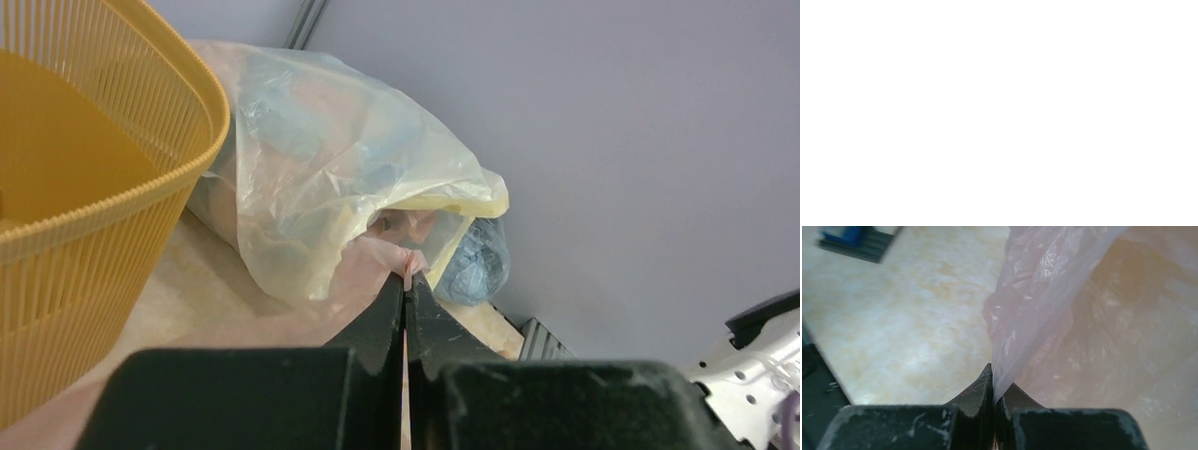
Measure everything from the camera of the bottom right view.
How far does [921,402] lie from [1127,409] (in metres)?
0.295

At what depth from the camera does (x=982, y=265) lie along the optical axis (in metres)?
0.373

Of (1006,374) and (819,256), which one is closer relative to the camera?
(1006,374)

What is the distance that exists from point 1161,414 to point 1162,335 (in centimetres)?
12.1

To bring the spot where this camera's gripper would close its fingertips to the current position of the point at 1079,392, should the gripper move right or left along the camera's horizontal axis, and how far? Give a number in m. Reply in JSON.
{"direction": "right", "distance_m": 0.119}

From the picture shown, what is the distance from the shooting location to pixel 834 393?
0.951 ft

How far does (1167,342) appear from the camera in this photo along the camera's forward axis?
0.314 m

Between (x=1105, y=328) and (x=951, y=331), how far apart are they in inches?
9.74

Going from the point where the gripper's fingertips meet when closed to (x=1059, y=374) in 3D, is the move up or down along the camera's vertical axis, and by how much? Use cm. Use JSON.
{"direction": "down", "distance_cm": 3.3}

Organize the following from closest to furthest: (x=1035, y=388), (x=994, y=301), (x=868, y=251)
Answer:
(x=1035, y=388)
(x=994, y=301)
(x=868, y=251)

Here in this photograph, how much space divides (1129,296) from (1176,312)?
0.254 feet

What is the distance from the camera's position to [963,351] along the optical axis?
0.315 m

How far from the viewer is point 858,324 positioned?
13.00 inches

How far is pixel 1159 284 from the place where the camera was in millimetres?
331

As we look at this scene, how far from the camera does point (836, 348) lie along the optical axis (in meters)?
0.315

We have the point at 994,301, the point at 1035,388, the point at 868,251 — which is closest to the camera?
the point at 1035,388

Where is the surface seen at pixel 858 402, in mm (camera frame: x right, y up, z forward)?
(-203, -90, 287)

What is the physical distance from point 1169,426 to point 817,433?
482 millimetres

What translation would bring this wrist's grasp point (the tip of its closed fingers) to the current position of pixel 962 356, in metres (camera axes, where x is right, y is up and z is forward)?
(-0.054, -0.006, 0.164)

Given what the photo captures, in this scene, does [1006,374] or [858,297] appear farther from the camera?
[858,297]

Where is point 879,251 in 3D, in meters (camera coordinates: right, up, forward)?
(-0.227, 0.165, 0.374)

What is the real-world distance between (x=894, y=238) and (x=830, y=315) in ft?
0.611

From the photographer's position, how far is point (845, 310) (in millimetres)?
339

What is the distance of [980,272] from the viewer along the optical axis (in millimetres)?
367

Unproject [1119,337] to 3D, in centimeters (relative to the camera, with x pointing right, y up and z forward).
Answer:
(19.0, 0.3, 31.8)

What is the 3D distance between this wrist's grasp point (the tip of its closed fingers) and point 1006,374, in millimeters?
35

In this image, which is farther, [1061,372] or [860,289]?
[860,289]
